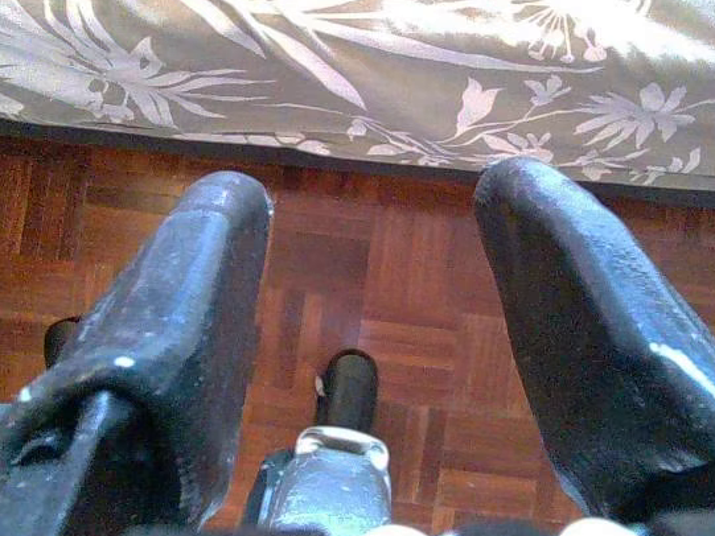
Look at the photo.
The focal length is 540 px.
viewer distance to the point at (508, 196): 86 millimetres
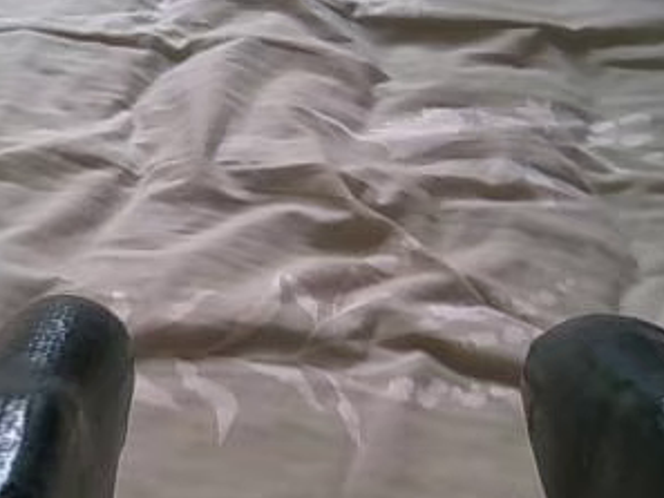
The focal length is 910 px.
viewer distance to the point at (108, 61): 570 millimetres
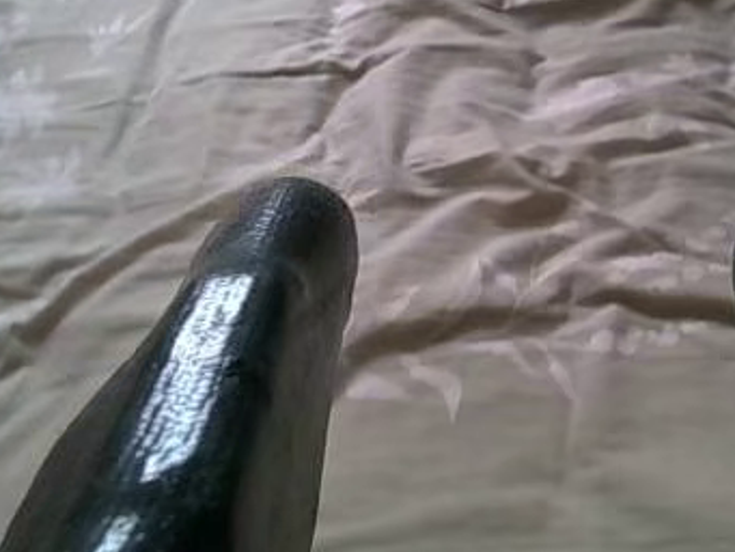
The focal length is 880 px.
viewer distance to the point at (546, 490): 387 millimetres
